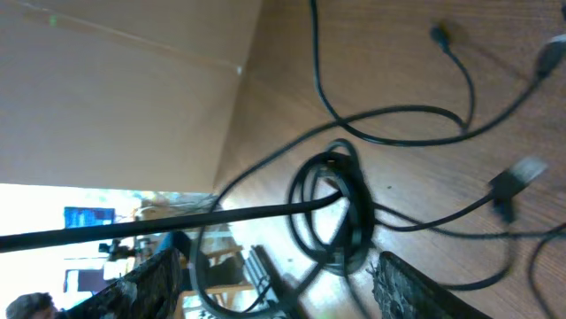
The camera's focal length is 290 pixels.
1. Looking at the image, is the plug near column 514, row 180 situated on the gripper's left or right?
right
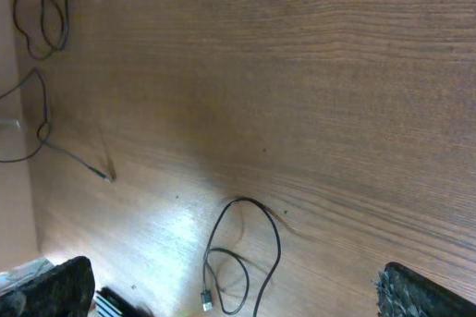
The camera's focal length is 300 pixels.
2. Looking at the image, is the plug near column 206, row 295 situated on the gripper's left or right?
left
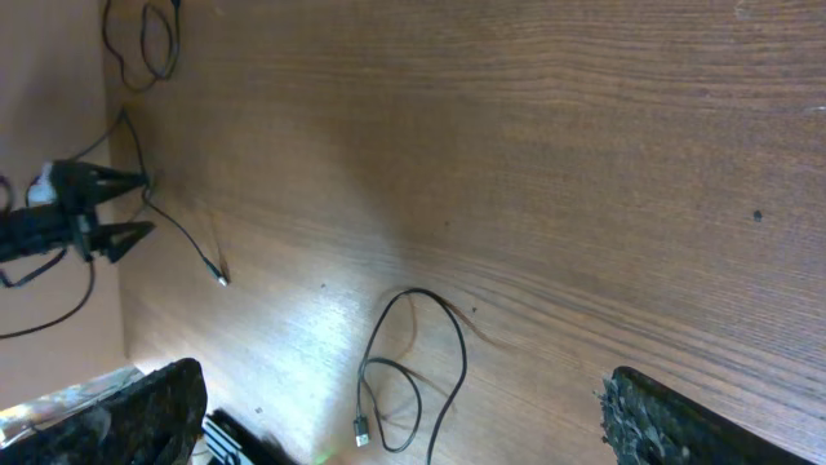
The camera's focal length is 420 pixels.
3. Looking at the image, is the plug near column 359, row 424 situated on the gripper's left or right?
left
